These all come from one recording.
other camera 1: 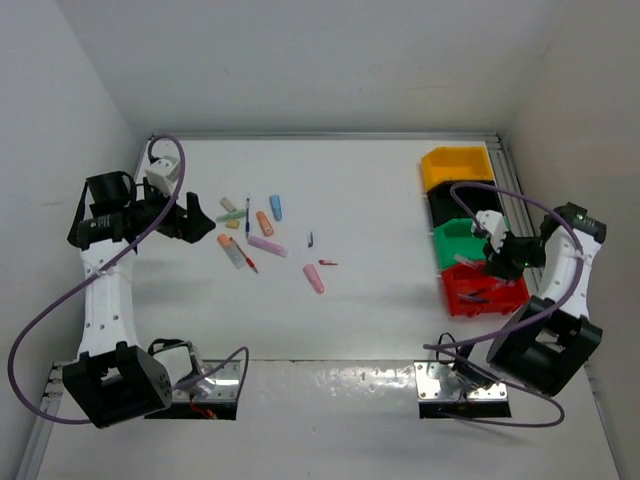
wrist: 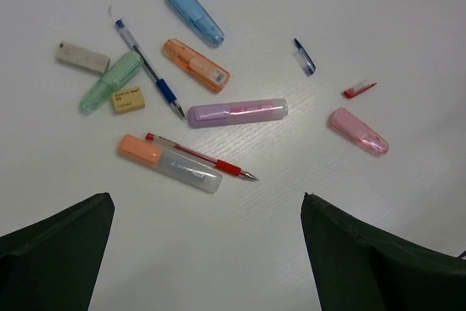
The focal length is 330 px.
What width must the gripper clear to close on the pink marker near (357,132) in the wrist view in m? 0.029 m
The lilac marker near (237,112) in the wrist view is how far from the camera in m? 0.384 m
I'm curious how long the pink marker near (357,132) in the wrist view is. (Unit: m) 0.089 m
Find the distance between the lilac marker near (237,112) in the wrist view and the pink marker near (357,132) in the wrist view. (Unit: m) 0.157 m
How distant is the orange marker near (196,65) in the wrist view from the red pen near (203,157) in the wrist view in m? 0.107 m
